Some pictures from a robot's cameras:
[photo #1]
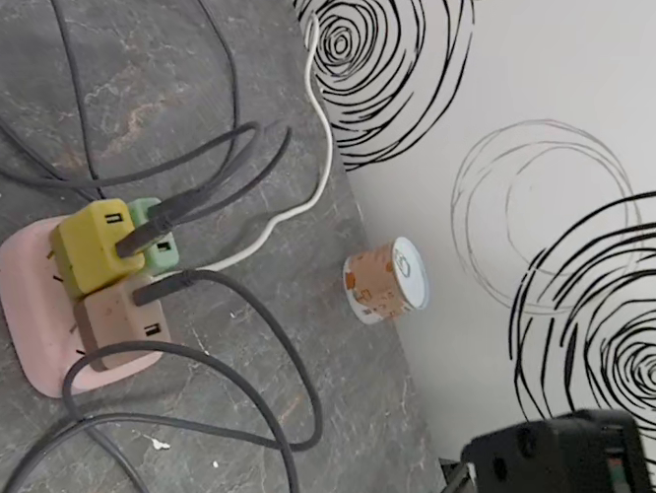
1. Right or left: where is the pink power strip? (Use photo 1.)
Left.
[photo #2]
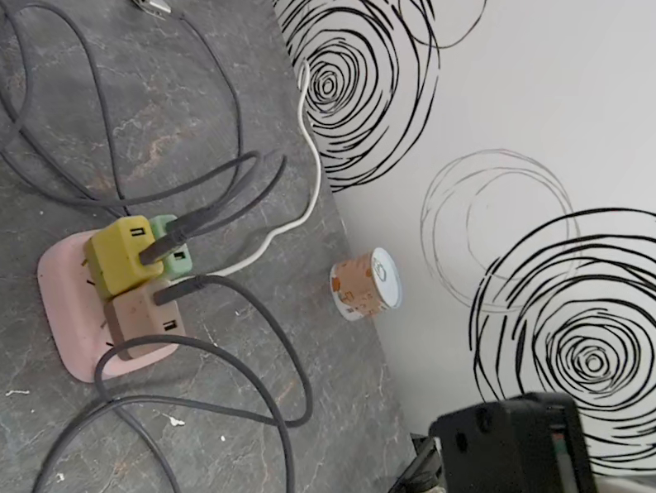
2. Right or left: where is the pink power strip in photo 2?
Left.
